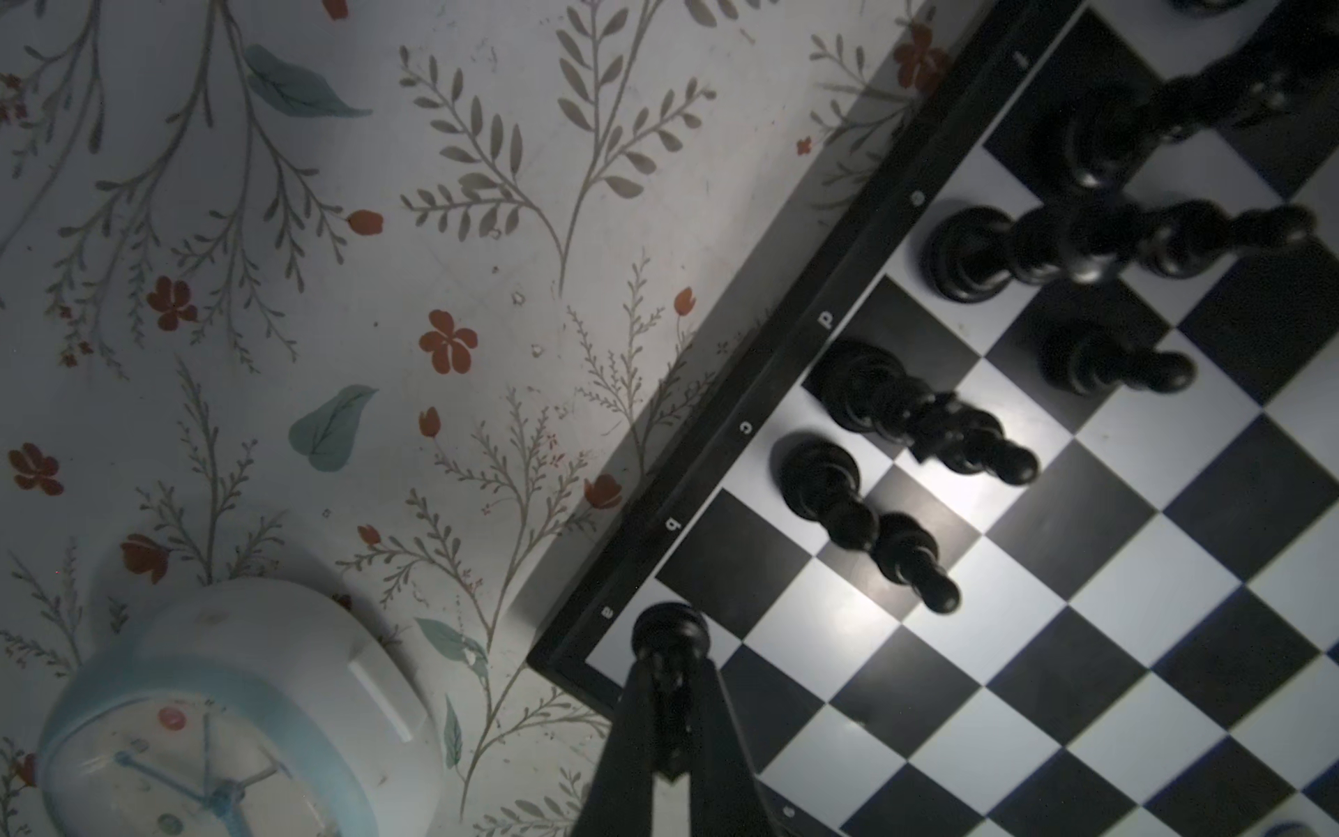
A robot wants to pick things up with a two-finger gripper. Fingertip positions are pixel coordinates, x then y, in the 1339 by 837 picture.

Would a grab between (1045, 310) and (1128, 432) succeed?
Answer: Yes

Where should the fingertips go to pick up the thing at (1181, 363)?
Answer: [[1067, 439], [1121, 280]]

